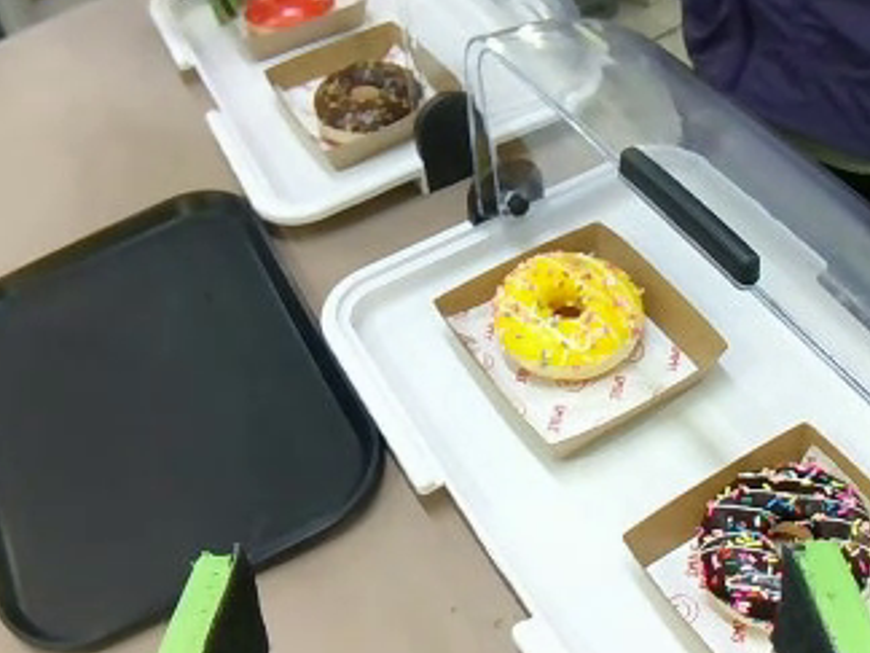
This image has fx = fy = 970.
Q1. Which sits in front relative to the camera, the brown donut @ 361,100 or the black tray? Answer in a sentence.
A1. The black tray is closer.

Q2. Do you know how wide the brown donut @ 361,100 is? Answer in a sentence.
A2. I'd say 8.7 centimetres.

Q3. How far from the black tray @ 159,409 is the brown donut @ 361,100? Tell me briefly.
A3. About 30.6 centimetres.

